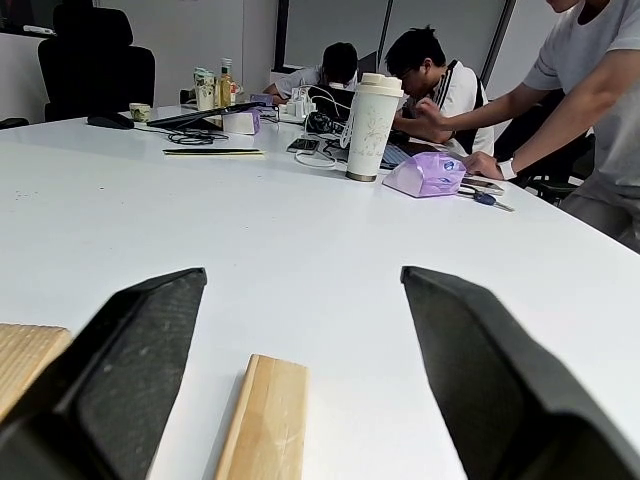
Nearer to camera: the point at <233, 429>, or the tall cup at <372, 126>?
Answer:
Should be the point at <233, 429>.
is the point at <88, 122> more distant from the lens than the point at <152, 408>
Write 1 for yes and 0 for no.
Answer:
1
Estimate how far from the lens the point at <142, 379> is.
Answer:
The point at <142, 379> sits about 64 mm away.
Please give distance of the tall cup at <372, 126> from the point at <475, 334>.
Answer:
About 565 mm apart.
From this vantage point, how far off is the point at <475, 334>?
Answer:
About 61 mm from the camera.
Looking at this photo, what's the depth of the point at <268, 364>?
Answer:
The point at <268, 364> sits about 159 mm away.
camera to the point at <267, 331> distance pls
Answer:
It's about 218 mm away.
